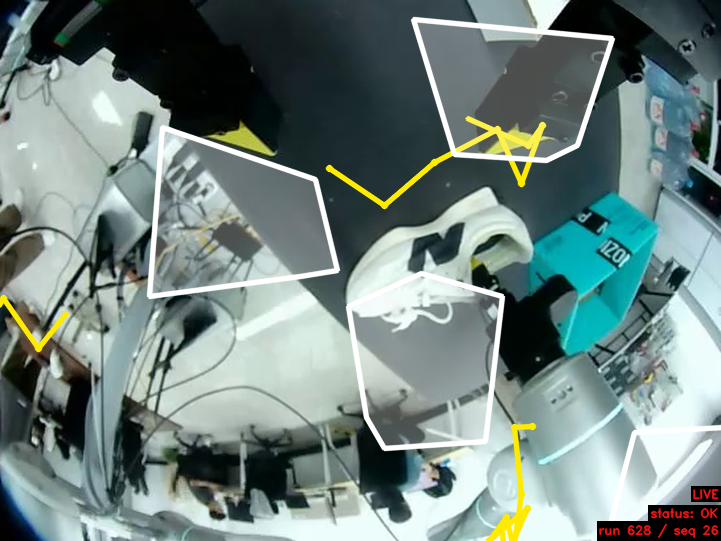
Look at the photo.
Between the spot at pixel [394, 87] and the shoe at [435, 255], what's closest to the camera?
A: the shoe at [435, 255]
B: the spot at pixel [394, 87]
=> B
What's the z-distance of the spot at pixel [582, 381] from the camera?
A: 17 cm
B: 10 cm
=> A
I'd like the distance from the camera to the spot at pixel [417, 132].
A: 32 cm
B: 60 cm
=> A
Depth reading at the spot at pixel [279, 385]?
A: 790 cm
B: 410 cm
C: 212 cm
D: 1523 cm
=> C
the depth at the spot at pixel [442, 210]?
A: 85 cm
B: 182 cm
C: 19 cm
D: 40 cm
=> D
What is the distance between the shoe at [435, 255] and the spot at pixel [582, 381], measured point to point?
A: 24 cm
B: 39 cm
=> A
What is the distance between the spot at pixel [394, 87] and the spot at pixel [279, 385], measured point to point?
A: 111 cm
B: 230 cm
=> B
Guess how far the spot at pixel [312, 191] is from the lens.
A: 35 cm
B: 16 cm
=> A
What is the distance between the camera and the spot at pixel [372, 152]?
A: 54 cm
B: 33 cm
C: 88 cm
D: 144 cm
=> B
